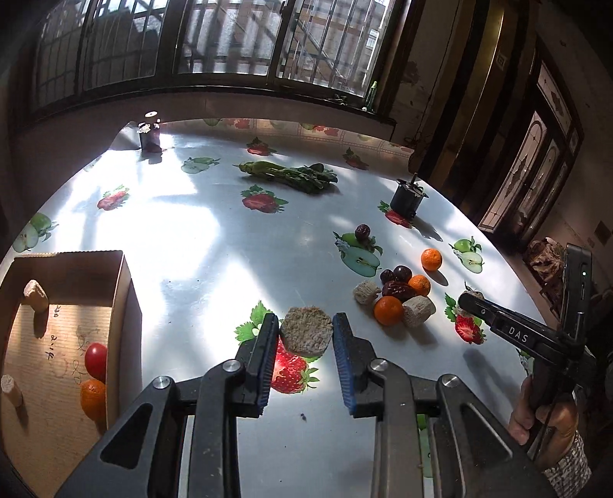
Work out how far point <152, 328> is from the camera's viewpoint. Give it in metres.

Close to 0.174 metres.

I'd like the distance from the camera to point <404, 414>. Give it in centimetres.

I'd estimate 5.2 centimetres.

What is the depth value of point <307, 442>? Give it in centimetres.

I'd estimate 13.5 centimetres.

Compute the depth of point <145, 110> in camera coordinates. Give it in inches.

Approximately 33.8 inches.

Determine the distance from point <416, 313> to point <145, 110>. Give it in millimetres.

Approximately 1388 millimetres.

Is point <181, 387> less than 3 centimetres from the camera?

no

